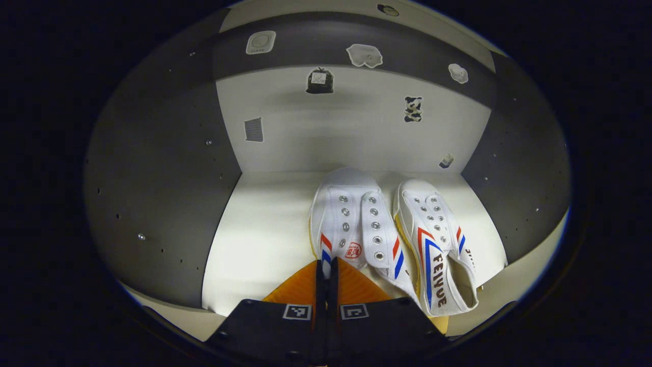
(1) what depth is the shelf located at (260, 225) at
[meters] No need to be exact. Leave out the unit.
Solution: 0.20
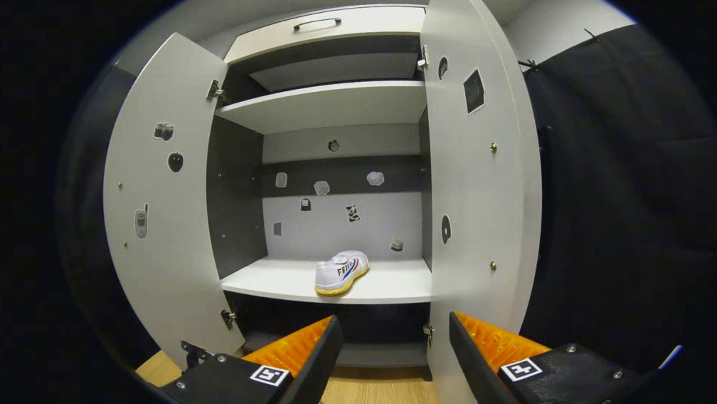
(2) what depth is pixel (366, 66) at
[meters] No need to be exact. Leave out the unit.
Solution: 0.55
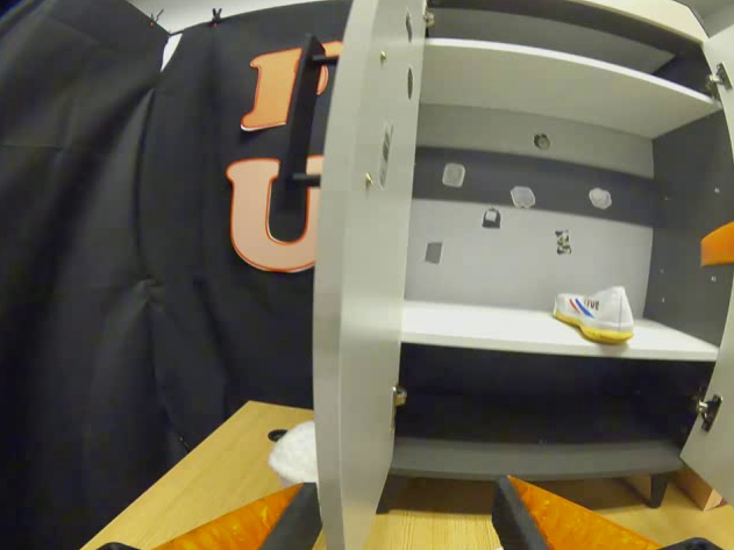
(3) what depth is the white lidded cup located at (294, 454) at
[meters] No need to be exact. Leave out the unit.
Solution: 0.42
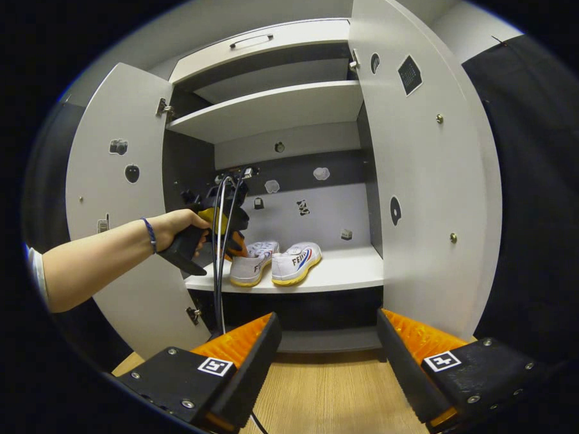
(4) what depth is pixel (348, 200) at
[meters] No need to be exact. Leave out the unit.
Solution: 0.64
